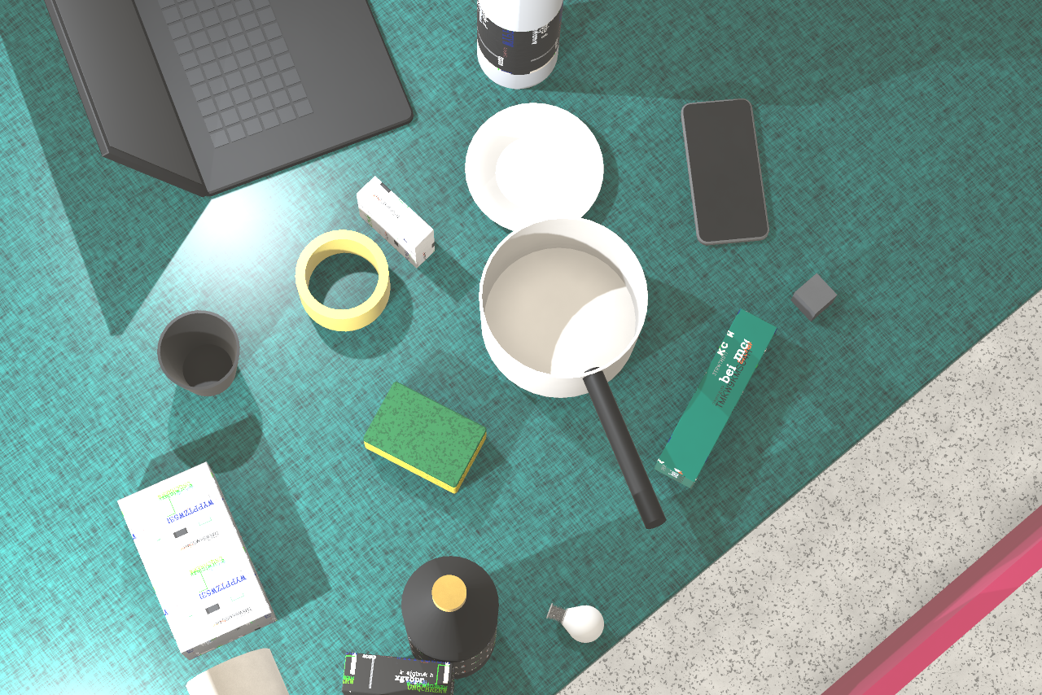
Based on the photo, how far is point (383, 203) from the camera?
215.6cm

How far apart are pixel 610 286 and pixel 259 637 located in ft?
1.687

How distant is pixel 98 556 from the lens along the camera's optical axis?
2.132 meters

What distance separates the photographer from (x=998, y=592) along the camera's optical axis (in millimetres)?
2028

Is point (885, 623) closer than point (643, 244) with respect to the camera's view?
No

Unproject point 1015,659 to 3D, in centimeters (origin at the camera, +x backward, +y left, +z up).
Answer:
(-276.8, -65.0, -41.1)

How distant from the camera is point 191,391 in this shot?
2121mm

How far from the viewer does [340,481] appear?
2157 millimetres

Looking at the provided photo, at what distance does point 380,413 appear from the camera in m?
2.136

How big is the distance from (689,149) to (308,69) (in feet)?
1.366

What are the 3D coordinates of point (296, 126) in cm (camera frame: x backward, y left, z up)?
(-224.1, 23.9, 23.5)

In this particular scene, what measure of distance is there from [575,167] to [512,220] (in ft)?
0.302

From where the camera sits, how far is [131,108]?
2.120m

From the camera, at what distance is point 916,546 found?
110.34 inches

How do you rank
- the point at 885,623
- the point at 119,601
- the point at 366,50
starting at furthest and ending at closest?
1. the point at 885,623
2. the point at 366,50
3. the point at 119,601

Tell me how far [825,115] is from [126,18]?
0.754 m

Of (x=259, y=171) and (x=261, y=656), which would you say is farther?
(x=259, y=171)
